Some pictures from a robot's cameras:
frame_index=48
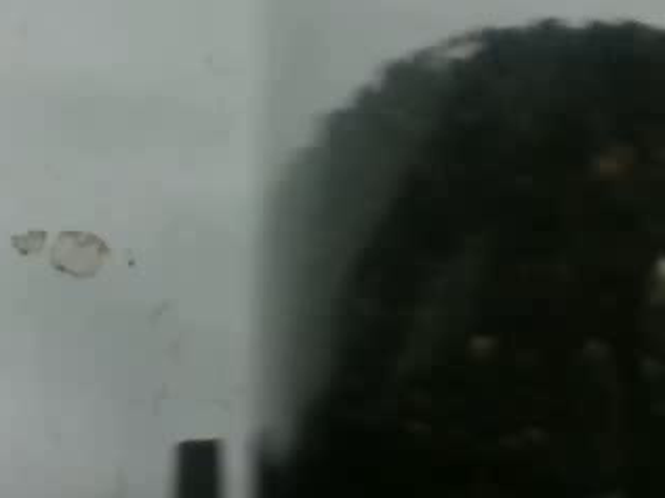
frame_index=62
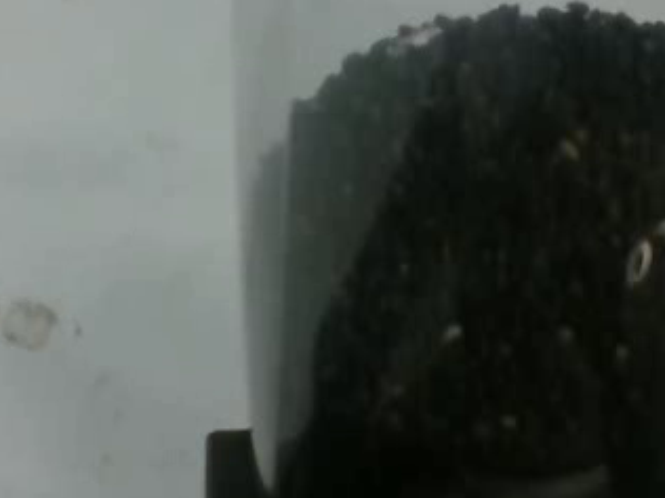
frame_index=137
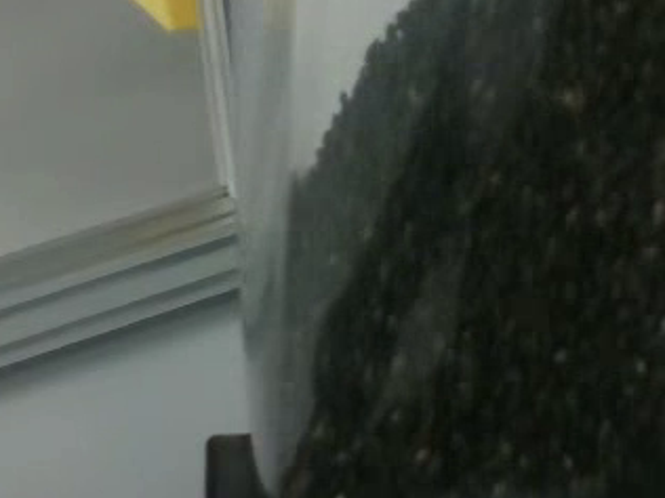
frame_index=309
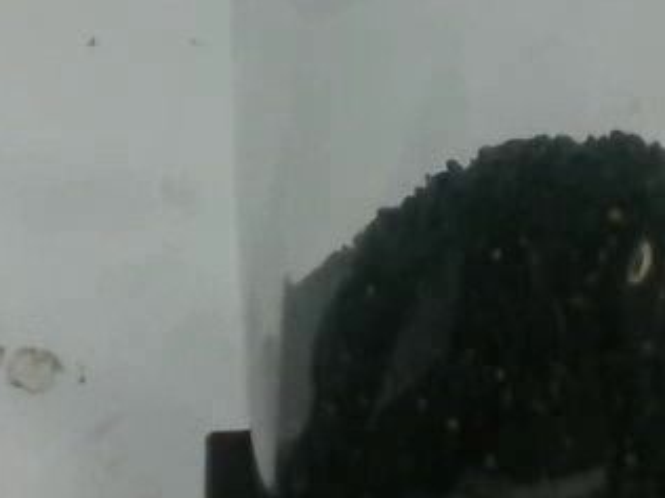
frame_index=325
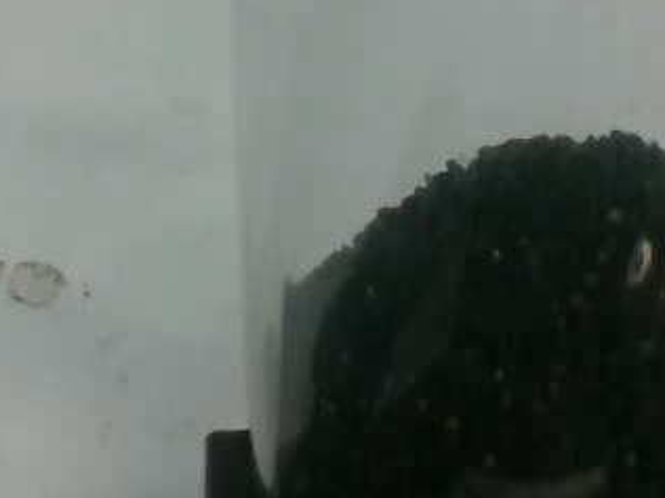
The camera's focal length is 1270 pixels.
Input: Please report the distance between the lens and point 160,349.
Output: It's about 9.9 in away.
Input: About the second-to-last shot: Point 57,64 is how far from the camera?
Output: Roughly 14.2 in from the viewpoint.
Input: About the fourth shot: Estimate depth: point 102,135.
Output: The depth is 13.3 in.
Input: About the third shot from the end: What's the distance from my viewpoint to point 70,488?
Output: Somewhere near 31.3 in.
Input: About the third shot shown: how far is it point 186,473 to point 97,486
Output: Roughly 2.2 in in a straight line.
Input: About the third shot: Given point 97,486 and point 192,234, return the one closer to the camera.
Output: Point 97,486 is closer.
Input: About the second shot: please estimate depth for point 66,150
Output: 12.5 in from the camera.
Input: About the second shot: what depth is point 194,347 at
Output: Looks like 10.9 in.
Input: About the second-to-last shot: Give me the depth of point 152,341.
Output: Roughly 11.2 in.
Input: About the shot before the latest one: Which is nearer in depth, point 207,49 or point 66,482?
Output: Point 66,482 is closer.
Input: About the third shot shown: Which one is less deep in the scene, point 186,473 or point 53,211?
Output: Going with point 186,473.
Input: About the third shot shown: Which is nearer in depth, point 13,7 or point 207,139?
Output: The closer one is point 207,139.
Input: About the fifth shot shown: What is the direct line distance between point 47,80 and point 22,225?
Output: 2.0 in or so.
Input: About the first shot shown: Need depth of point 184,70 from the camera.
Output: 11.9 in.
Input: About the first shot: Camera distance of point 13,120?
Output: Maybe 11.3 in.
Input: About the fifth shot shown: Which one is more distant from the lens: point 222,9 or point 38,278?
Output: It's point 222,9.
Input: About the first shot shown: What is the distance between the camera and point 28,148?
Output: Its depth is about 11.1 in.
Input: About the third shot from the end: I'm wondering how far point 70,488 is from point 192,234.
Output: Straight line: 9.0 in.
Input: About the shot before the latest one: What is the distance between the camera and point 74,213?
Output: I'd estimate 12.4 in.
